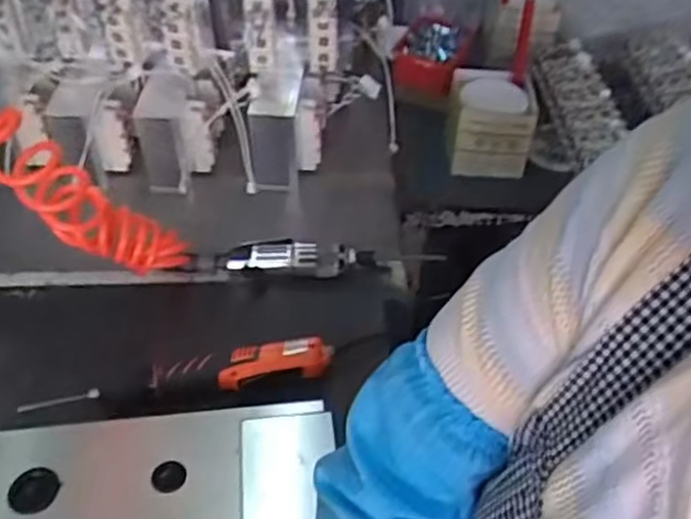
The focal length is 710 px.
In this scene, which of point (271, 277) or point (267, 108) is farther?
point (267, 108)

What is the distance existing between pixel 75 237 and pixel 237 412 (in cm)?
25.1

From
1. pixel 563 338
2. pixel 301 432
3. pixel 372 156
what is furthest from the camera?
pixel 372 156

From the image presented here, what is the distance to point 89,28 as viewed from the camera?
3.157 feet

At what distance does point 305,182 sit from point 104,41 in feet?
1.148

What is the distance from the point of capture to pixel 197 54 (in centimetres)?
100.5

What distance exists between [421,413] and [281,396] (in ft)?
1.413

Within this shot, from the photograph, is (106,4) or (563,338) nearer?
(563,338)

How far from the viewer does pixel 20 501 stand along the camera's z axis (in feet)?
2.042

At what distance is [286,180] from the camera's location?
3.462ft

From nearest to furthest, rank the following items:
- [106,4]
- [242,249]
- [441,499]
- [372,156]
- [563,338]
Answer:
1. [563,338]
2. [441,499]
3. [242,249]
4. [106,4]
5. [372,156]

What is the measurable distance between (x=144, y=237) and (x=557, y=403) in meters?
0.600

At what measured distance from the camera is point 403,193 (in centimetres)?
106.7

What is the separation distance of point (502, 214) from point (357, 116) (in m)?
0.262

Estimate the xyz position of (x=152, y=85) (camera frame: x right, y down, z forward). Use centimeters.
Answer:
(-27.4, -24.8, 101.4)

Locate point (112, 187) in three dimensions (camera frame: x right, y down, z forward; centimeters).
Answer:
(-34.9, -10.8, 106.9)

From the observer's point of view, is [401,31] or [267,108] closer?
[267,108]

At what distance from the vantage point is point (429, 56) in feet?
4.013

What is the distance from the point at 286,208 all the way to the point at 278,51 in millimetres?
231

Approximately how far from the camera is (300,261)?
0.880 m

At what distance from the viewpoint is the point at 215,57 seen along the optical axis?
1.020 metres

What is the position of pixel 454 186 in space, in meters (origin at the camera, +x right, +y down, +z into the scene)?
(0.171, -0.115, 1.116)

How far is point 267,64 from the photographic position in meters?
1.025
